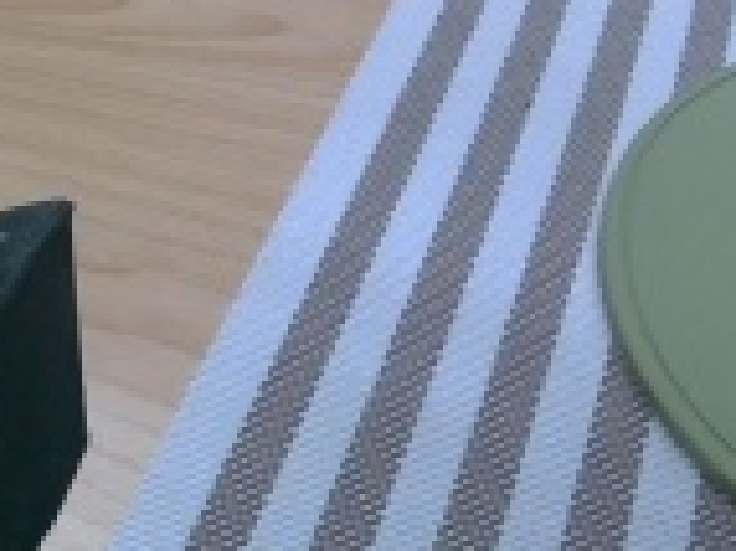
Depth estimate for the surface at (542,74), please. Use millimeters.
298 mm
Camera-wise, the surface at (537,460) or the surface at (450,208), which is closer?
the surface at (537,460)
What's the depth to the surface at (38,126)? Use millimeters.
294 mm
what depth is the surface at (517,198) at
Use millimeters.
271 mm
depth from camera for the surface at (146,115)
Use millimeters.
294 mm
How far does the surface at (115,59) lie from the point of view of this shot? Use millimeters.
310 mm
